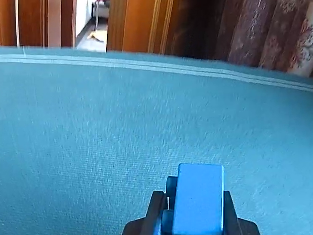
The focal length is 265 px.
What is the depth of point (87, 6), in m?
2.36
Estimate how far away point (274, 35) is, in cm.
52.9
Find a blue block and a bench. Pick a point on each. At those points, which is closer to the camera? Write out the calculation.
Blue block: at (197, 207), depth: about 9.5 cm
Bench: at (65, 139), depth: about 23.2 cm
Depths: 9.5 < 23.2
Closer: blue block
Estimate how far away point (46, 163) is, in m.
0.20
